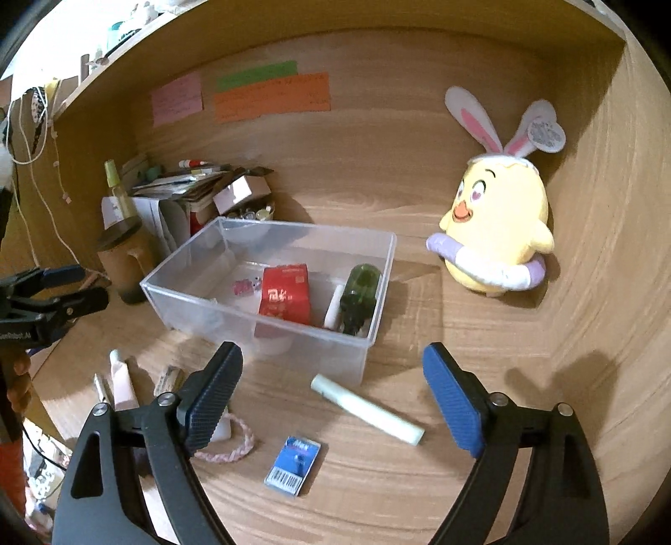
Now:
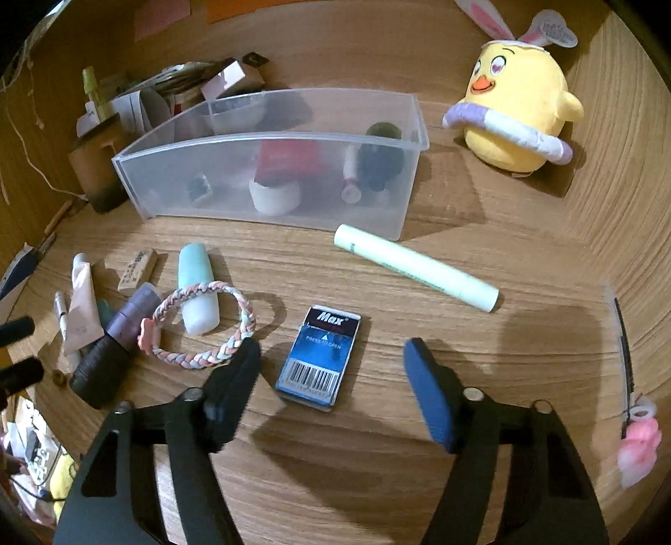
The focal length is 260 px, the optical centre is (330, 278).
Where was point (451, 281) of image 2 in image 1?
[387, 425]
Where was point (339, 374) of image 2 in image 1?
[302, 479]
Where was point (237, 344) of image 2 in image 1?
[242, 452]
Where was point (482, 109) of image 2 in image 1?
[456, 246]
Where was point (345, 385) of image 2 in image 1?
[306, 485]
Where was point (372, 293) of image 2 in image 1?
[332, 427]
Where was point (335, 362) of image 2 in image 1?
[300, 471]
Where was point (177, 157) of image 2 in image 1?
[195, 306]
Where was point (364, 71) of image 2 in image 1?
[360, 186]
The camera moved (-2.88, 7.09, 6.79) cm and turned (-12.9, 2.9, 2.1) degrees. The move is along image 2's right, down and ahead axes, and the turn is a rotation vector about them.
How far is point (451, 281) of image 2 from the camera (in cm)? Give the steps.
Same point in image 1: (387, 425)
Lens distortion: too large to triangulate
Depth ≈ 13.6 cm
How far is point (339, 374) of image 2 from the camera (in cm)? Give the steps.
Same point in image 1: (302, 479)
Lens distortion: too large to triangulate
Depth ≈ 11.2 cm
